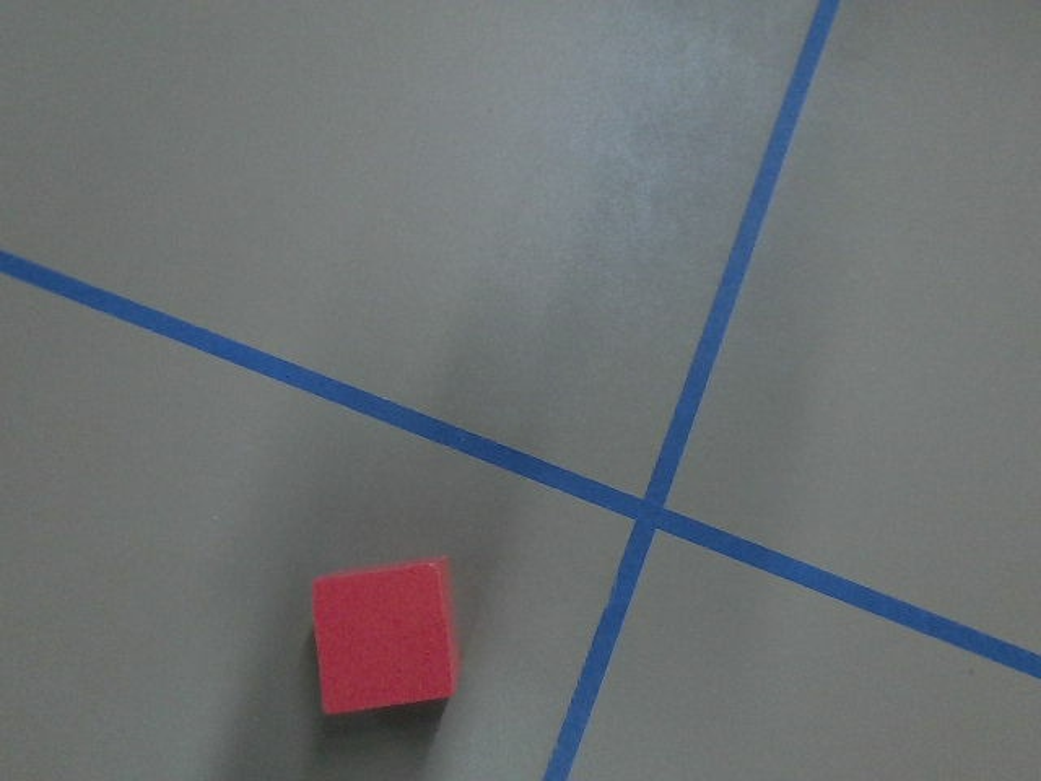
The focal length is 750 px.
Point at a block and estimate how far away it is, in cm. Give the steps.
Pixel: (384, 630)
Edges: (377, 566), (393, 705)
Span in pixels = √((393 - 377)² + (705 - 566)²) = 140 px
Physical span ≈ 5.2 cm
Distance from the camera = focal length × physical span / span in pixels = 750 × 5.2 / 140 = 27.9 cm
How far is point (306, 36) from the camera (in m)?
0.379
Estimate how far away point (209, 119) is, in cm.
37.0
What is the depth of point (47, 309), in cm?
35.4
